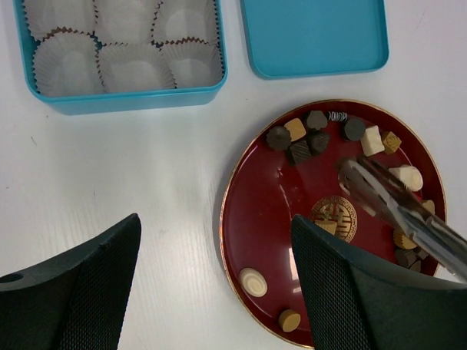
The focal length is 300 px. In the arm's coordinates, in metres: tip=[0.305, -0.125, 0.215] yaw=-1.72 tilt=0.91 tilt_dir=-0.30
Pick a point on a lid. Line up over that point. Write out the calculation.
Lid: at (296, 37)
Spot straight below the gripper: (183, 205)
Offset right in the picture ≈ 0.137 m
Offset up in the picture ≈ 0.206 m
Picture right, in the arm's axes = (cos(yaw), sin(yaw)) = (cos(-1.72), sin(-1.72)) = (-0.149, -0.989)
Picture up, in the arm's axes = (-sin(yaw), cos(yaw)) = (0.989, -0.149)
Move = offset right * picture right + offset up * picture up = 0.137 * (-0.149, -0.989) + 0.206 * (0.989, -0.149) = (0.183, -0.166) m
New position = tip + move = (0.305, -0.125) + (0.183, -0.166) = (0.488, -0.291) m
Distance to move = sqrt(0.183^2 + (-0.166)^2) = 0.247 m
Lined up before the move (within 0.02 m)? 0.247 >= 0.02, so no
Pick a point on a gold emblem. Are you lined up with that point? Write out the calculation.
Gold emblem: at (336, 209)
Spot straight below the gripper: (183, 205)
Offset right in the picture ≈ 0.193 m
Offset up in the picture ≈ -0.005 m
Picture right, in the arm's axes = (cos(yaw), sin(yaw)) = (cos(-1.72), sin(-1.72)) = (-0.149, -0.989)
Picture up, in the arm's axes = (-sin(yaw), cos(yaw)) = (0.989, -0.149)
Move = offset right * picture right + offset up * picture up = 0.193 * (-0.149, -0.989) + (-0.005) * (0.989, -0.149) = (-0.034, -0.190) m
New position = tip + move = (0.305, -0.125) + (-0.034, -0.190) = (0.271, -0.315) m
Distance to move = sqrt((-0.034)^2 + (-0.190)^2) = 0.193 m
Lined up (within 0.02 m)? 0.193 >= 0.02, so no
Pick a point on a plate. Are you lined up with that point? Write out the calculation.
Plate: at (268, 191)
Spot straight below the gripper: (183, 205)
Offset right in the picture ≈ 0.101 m
Offset up in the picture ≈ 0.016 m
Picture right, in the arm's axes = (cos(yaw), sin(yaw)) = (cos(-1.72), sin(-1.72)) = (-0.149, -0.989)
Picture up, in the arm's axes = (-sin(yaw), cos(yaw)) = (0.989, -0.149)
Move = offset right * picture right + offset up * picture up = 0.101 * (-0.149, -0.989) + 0.016 * (0.989, -0.149) = (0.001, -0.102) m
New position = tip + move = (0.305, -0.125) + (0.001, -0.102) = (0.306, -0.227) m
Distance to move = sqrt(0.001^2 + (-0.102)^2) = 0.102 m
Lined up (within 0.02 m)? 0.102 >= 0.02, so no
